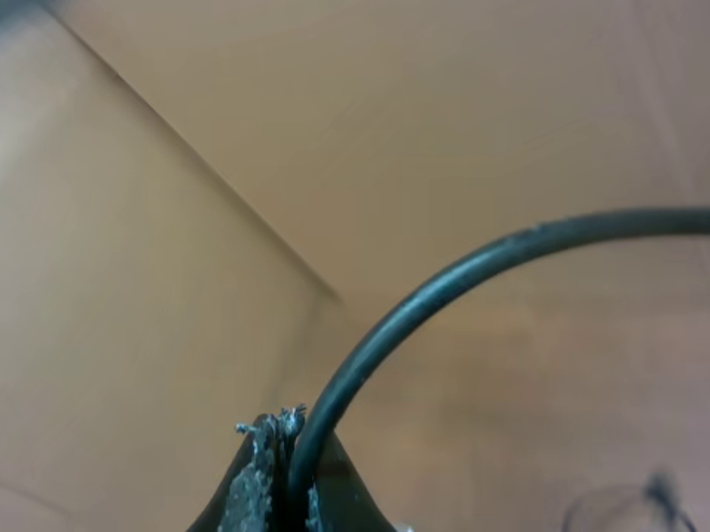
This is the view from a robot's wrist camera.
In the comparison between the spot at pixel 370,206 and the spot at pixel 447,172, the closer to the camera is the spot at pixel 447,172.
Between the spot at pixel 477,489 and the spot at pixel 684,183, the greater distance from the camera belongs to the spot at pixel 477,489.
A straight line from the spot at pixel 447,172 to the spot at pixel 370,206 would be 15.8 cm long.
